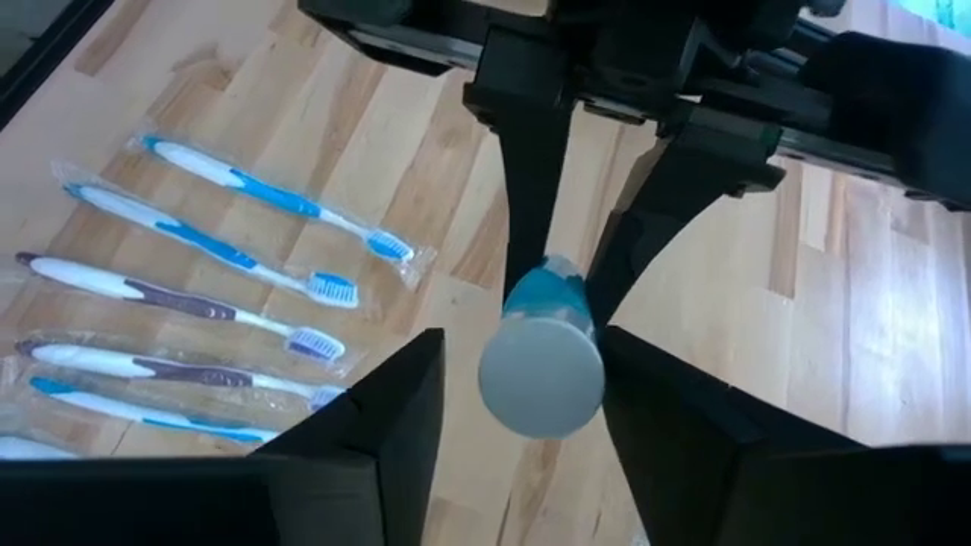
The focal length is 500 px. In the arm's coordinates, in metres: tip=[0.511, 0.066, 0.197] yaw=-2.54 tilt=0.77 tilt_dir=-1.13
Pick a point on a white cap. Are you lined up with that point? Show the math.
White cap: at (540, 366)
Where the gripper would land, going straight down: (530, 353)
Error right in the picture ≈ -0.002 m
Error up in the picture ≈ -0.006 m
Picture right, in the arm's axes = (cos(yaw), sin(yaw)) = (cos(-2.54), sin(-2.54)) = (-0.824, -0.566)
Picture up, in the arm's axes = (-sin(yaw), cos(yaw)) = (0.566, -0.824)
Move = error right · picture right + error up · picture up = -0.002 · (-0.824, -0.566) + (-0.006) · (0.566, -0.824) = (-0.002, 0.006) m
Target = tip + move = (0.511, 0.066) + (-0.002, 0.006) = (0.509, 0.072) m
Distance to move = √((-0.002)² + 0.006²) = 0.006 m
Lined up (within 0.02 m)? 0.006 < 0.02, so yes
